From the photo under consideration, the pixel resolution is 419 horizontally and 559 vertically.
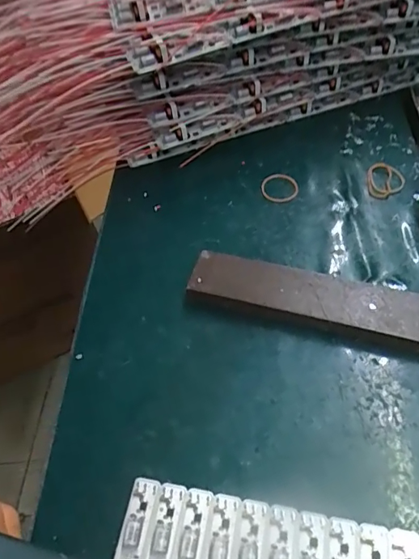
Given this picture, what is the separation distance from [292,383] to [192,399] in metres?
0.060

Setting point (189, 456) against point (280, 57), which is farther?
point (280, 57)

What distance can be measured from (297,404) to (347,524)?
0.213 ft

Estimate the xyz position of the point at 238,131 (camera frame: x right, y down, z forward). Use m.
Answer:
(0.025, -0.128, 0.396)

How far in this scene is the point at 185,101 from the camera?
0.375m

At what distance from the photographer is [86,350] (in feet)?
0.991

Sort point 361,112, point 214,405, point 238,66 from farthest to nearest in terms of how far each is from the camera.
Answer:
point 361,112, point 238,66, point 214,405

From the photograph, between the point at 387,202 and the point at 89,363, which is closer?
the point at 89,363

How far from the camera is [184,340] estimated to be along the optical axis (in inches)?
11.86

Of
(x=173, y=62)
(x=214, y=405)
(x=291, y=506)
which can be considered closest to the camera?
(x=291, y=506)

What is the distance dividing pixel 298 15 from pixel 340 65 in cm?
7.0

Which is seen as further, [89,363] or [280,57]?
[280,57]

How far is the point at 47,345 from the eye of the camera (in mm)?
999

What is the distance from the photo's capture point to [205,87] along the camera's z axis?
367mm

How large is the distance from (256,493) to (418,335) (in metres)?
0.130

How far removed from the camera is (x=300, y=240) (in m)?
0.337

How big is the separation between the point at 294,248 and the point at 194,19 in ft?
0.570

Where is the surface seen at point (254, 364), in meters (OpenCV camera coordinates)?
(0.028, 0.053, 0.286)

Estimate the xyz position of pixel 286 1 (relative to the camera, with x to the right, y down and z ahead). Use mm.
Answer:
(56, -200, 330)

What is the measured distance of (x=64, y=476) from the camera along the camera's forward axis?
0.836 ft

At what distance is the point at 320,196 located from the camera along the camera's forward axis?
35.7cm

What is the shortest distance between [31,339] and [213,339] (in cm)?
79.0

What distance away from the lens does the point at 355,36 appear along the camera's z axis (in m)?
0.372
